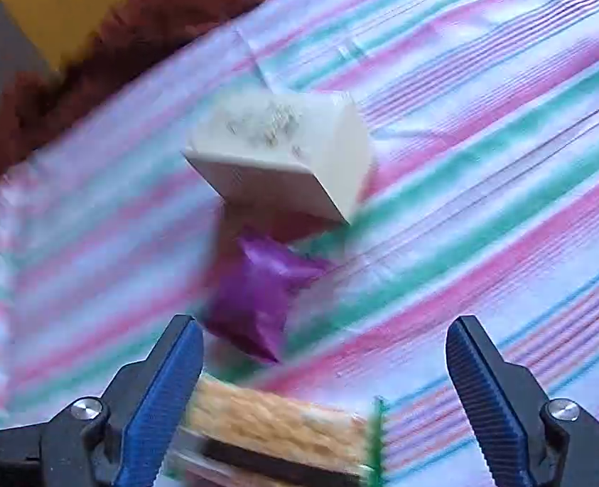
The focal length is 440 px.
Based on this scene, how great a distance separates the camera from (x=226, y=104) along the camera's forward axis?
0.258 meters

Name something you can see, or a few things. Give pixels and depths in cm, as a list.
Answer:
- snack packet (284, 451): 17.3 cm

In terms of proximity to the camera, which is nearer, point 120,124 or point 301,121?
point 301,121

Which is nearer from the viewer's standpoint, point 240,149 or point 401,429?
point 401,429

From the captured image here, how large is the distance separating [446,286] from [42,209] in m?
0.388

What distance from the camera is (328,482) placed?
0.160 meters

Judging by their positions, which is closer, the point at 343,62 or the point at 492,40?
the point at 492,40

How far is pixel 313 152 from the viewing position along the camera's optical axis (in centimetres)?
20.8

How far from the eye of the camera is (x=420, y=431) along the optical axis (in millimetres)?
172

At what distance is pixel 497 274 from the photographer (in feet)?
0.626

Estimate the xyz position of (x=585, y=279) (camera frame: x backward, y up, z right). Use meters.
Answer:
(-0.169, -0.019, 0.130)

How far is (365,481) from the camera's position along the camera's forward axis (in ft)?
0.511

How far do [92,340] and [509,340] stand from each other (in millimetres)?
260

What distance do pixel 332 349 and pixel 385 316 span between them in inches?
1.20

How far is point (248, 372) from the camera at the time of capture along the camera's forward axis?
0.222m

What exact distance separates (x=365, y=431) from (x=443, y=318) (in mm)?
63

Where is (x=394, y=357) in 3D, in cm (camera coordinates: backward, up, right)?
(-19.5, -5.3, 4.3)

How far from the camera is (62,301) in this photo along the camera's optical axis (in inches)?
12.30
